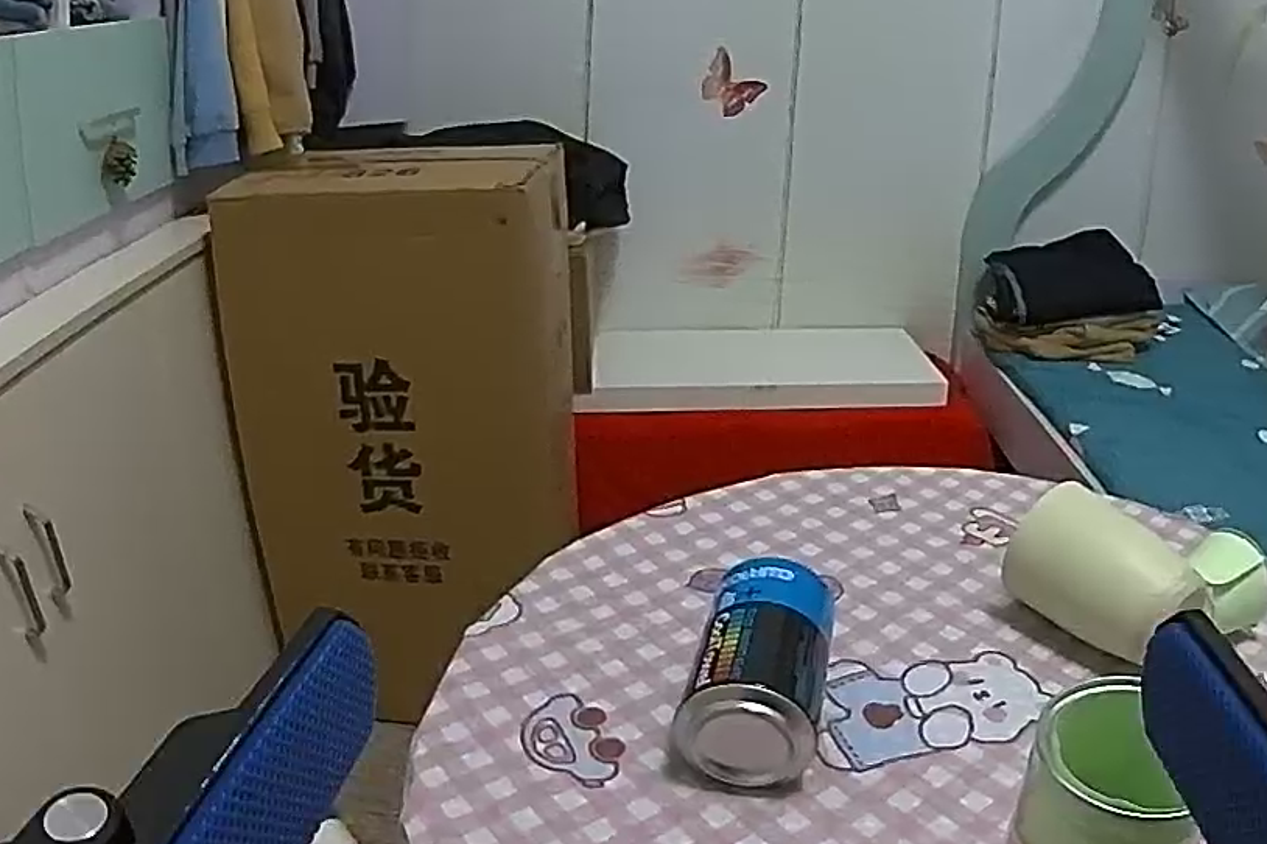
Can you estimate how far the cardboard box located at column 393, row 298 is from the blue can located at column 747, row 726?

Looks like 35 inches.

